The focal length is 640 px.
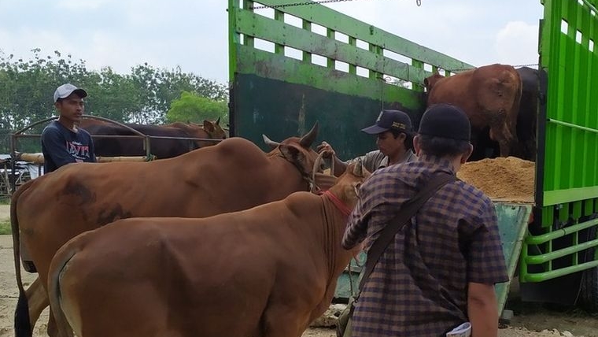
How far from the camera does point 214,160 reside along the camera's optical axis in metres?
4.45

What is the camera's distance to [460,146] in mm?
2191

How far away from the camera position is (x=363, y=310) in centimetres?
223

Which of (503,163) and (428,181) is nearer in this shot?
(428,181)

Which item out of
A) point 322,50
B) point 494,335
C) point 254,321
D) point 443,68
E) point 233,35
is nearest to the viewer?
point 494,335

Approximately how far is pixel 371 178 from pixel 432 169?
0.78 feet

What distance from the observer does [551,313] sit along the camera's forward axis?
659 cm

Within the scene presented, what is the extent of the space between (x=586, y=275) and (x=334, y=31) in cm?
350

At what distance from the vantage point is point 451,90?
7842mm

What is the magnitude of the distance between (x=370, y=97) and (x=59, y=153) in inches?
140

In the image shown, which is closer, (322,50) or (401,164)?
(401,164)

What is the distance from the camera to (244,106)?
559cm

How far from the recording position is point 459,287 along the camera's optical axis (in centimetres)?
213

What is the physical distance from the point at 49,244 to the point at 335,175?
1.99m

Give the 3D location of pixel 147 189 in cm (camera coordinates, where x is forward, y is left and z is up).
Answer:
(433, 102, -14)

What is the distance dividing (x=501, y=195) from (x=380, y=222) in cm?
390

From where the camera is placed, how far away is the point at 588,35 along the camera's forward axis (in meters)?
5.81

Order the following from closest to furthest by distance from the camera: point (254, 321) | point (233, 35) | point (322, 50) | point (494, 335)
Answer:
point (494, 335) → point (254, 321) → point (233, 35) → point (322, 50)

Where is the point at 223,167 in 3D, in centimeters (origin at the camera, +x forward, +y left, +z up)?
(443, 53, 1)

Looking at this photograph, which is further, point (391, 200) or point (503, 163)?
point (503, 163)

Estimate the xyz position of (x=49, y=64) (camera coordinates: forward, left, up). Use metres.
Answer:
(43.95, 17.07, 7.09)

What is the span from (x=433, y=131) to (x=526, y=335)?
371cm

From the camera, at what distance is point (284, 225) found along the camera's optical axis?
11.0ft
